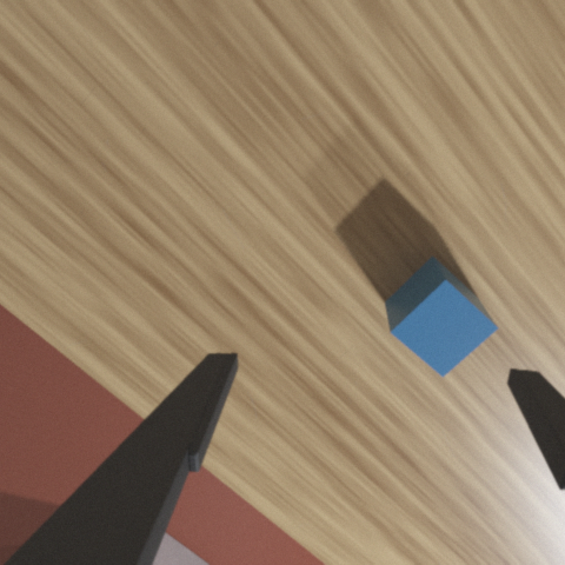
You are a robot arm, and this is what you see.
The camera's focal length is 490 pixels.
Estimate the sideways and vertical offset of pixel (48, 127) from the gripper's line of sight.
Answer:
Slide 13.9cm to the left and 4.6cm up.
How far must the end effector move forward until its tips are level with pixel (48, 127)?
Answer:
About 12.0cm, forward only.
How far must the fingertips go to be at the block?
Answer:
About 9.5cm from the block.
